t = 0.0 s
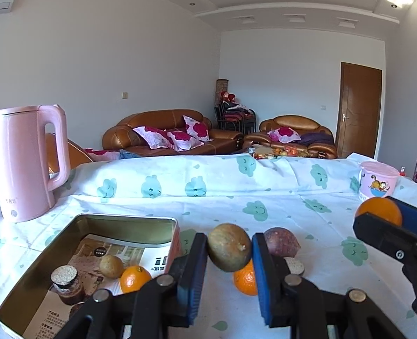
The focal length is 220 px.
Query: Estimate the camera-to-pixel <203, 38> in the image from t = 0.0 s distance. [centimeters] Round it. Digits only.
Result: 376
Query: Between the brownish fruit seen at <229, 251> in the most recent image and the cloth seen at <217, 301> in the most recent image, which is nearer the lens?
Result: brownish fruit
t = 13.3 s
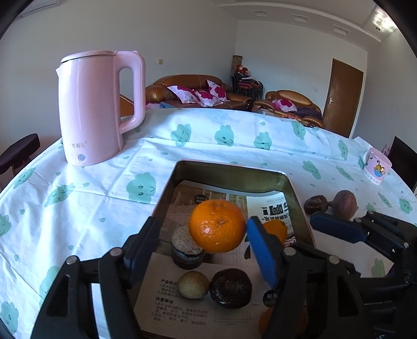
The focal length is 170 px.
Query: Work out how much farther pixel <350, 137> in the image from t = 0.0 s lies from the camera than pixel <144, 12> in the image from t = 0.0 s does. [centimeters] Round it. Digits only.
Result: 107
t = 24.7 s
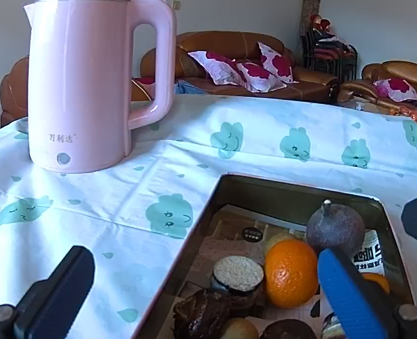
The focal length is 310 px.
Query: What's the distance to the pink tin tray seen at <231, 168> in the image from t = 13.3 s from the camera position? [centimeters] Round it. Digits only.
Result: 21
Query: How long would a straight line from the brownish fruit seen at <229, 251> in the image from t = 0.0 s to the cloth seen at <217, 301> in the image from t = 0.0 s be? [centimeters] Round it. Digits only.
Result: 12
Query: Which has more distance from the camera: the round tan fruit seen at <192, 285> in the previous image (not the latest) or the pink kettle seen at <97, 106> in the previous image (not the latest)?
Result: pink kettle
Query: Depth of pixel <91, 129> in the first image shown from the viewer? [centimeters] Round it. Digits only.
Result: 222
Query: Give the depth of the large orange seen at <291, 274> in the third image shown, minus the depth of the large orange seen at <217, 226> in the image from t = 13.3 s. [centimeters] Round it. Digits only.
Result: 7
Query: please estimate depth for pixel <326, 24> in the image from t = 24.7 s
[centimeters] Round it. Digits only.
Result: 361
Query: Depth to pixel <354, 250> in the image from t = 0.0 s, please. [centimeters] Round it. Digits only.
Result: 24
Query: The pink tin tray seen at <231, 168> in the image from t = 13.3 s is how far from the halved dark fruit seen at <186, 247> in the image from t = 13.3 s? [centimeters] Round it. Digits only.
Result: 12
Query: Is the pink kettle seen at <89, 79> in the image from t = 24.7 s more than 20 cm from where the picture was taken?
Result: Yes
